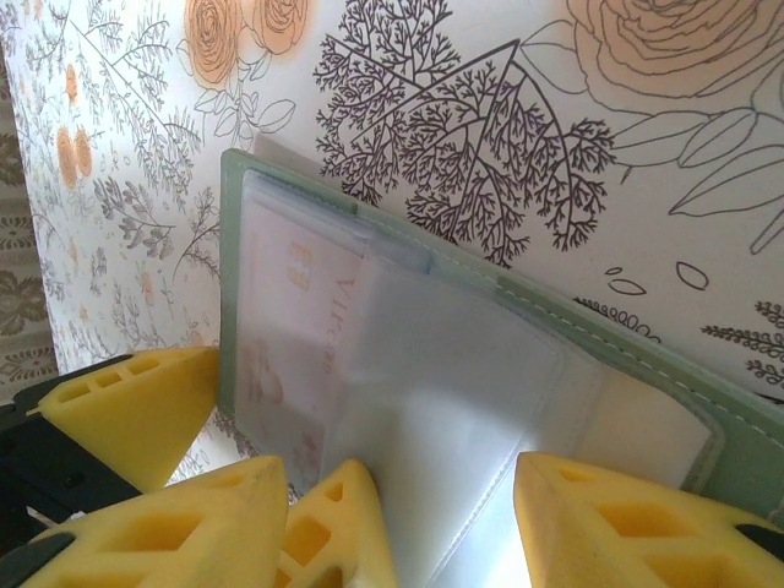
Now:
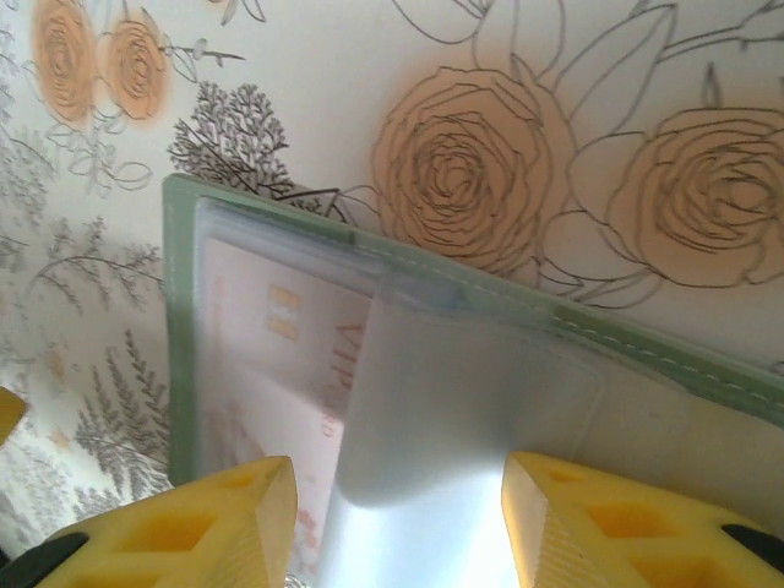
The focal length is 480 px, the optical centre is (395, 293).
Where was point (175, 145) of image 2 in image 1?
[321, 64]
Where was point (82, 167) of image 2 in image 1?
[226, 126]
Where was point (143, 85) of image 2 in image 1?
[288, 13]
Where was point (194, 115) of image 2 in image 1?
[341, 23]
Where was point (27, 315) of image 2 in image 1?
[172, 299]
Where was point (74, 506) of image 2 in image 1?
hidden
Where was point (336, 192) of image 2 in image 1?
[515, 45]
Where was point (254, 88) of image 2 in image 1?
out of view
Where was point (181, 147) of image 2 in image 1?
[328, 64]
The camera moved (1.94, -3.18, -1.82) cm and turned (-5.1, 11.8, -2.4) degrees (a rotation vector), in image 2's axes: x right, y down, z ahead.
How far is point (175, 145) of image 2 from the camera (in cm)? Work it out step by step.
In image 1: (321, 64)
Lens distortion: small
Corrected for the turn = (321, 64) rotated by (5.1, -11.8, 2.4) degrees = (220, -11)
Shift in y = -11 − 145 = -156 px
Pixels from centre = -11 − 293 = -304 px
Depth = (focal length × move down − pixels from centre × move ahead) / shift = (480 × (-3.18) − (-304) × (-1.82)) / (-156) = (-1526.4 − 553.28) / (-156) = -2079.68 / (-156) = 13.3 cm
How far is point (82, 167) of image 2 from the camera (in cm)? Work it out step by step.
In image 1: (226, 126)
Lens distortion: small
Corrected for the turn = (226, 126) rotated by (5.1, -11.8, 2.4) degrees = (104, 46)
Shift in y = 46 − 167 = -121 px
Pixels from centre = 46 − 293 = -247 px
Depth = (focal length × move down − pixels from centre × move ahead) / shift = (480 × (-3.18) − (-247) × (-1.82)) / (-121) = (-1526.4 − 449.54) / (-121) = -1975.94 / (-121) = 16.3 cm
